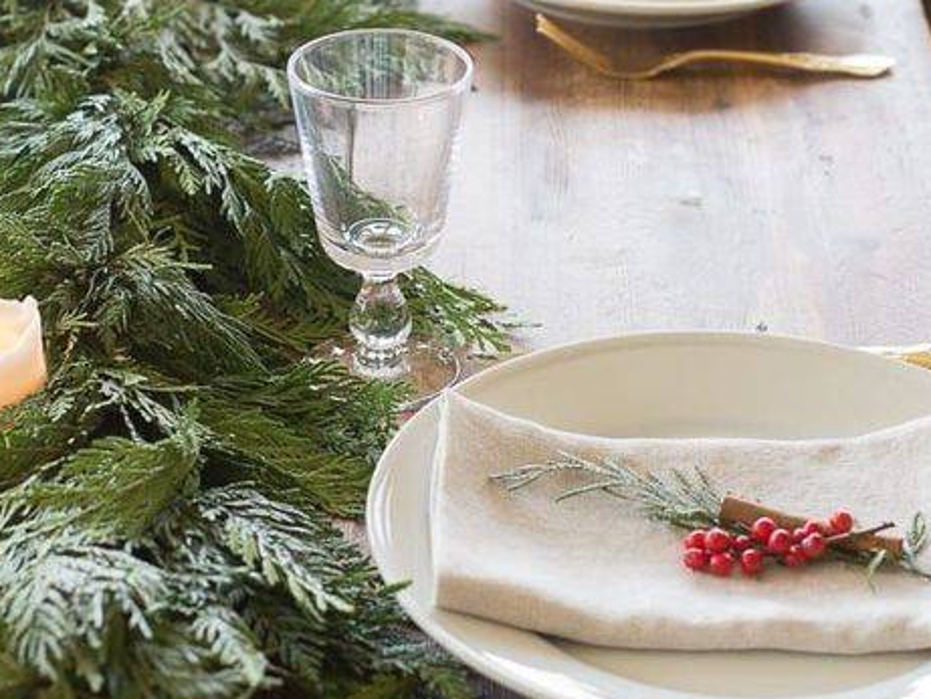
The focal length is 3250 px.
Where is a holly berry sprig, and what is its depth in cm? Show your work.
Pixel: (736, 522)
Edges: (493, 473), (925, 574)
Size in the image = sqrt((925 - 493)**2 + (574 - 473)**2) = 444 px
Physical size ~ 17.9 cm
Distance = focal length * physical size / size in the image = 3250 * 17.9 / 444 = 131.0 cm
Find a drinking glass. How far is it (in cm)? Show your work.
Pixel: (380, 180)
Edges: (372, 31), (412, 403)
Size in the image = sqrt((412 - 372)**2 + (403 - 31)**2) = 374 px
Physical size ~ 16.6 cm
Distance = focal length * physical size / size in the image = 3250 * 16.6 / 374 = 144.3 cm
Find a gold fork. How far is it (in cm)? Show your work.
Pixel: (715, 55)
Edges: (538, 35), (889, 67)
Size in the image = sqrt((889 - 538)**2 + (67 - 35)**2) = 352 px
Physical size ~ 18.9 cm
Distance = focal length * physical size / size in the image = 3250 * 18.9 / 352 = 174.5 cm
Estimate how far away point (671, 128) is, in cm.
168.7
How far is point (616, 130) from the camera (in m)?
1.683
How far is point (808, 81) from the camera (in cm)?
173.9
